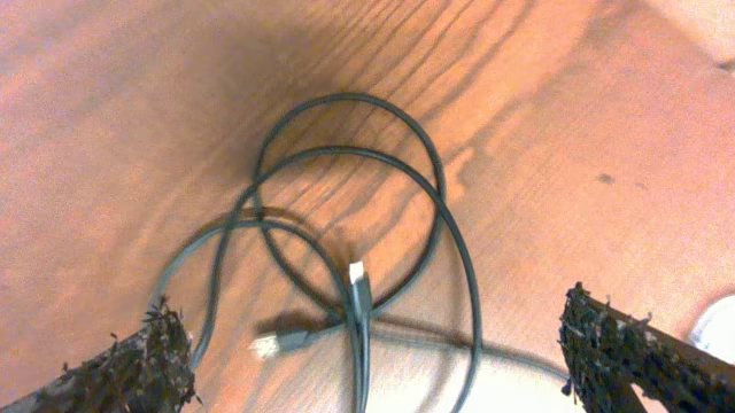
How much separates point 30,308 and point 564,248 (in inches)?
12.45

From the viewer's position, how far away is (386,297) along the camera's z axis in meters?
0.22

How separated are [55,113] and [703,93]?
0.41 metres

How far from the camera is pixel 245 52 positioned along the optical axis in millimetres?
238

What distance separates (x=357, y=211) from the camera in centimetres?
22.5

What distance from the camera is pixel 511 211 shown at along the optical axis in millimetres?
227

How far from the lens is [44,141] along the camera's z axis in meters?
0.23

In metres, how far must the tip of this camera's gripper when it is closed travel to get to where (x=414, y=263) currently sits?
0.13

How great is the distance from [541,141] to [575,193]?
0.04 meters

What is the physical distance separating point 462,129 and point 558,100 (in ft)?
0.22

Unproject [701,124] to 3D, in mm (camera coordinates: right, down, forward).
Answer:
(217, -52, 237)

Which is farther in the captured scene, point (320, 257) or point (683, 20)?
point (683, 20)

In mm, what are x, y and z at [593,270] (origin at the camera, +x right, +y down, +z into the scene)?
(139, 40, 224)

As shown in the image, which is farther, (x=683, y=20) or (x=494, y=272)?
(x=683, y=20)

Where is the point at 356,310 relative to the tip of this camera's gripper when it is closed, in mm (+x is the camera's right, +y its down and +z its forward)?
(-4, 25, 118)

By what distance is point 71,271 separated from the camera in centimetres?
21.7

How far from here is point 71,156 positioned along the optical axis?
0.23 m

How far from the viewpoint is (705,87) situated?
24.1 cm

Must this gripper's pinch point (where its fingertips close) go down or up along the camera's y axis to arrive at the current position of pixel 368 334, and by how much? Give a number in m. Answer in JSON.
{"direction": "down", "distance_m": 0.039}

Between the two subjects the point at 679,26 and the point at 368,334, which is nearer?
the point at 368,334

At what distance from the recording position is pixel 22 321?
0.696 ft

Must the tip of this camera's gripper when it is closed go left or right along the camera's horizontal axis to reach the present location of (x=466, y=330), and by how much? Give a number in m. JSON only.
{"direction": "right", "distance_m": 0.060}

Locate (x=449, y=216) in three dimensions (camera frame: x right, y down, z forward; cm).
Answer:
(5.1, 0.7, 22.4)

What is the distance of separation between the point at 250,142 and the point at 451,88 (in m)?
0.13

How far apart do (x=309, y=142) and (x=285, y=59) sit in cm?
5.8
